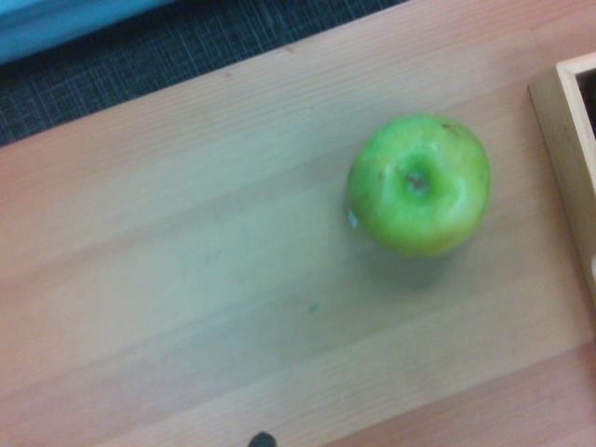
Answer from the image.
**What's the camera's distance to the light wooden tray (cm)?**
27.2 centimeters.

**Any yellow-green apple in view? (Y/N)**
Y.

